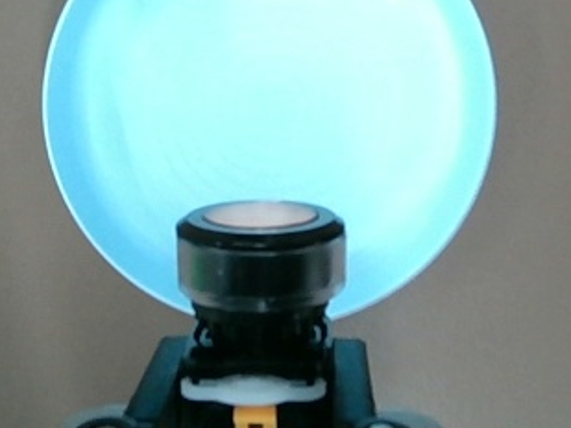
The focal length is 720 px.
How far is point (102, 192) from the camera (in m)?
0.30
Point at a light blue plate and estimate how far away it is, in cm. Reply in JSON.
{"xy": [268, 43], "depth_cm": 30.3}
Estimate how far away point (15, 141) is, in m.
0.30
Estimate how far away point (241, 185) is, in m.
0.31
